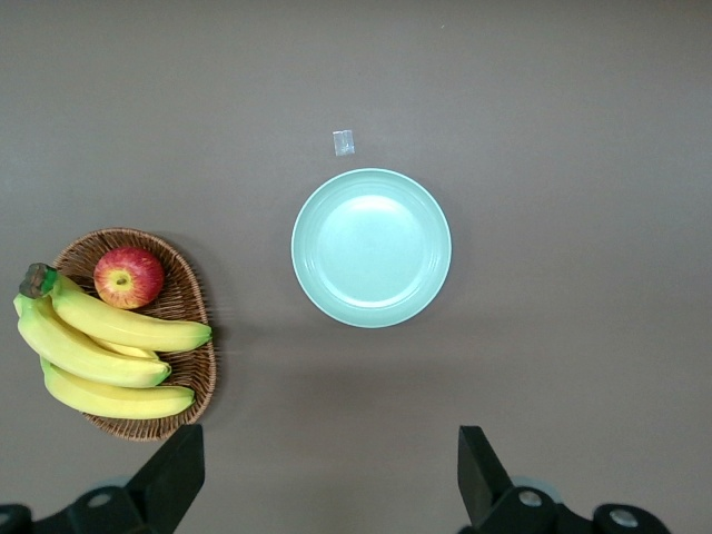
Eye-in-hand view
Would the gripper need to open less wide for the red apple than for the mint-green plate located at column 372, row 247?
yes
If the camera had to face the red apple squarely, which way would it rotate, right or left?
left
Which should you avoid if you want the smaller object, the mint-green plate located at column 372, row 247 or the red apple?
the mint-green plate
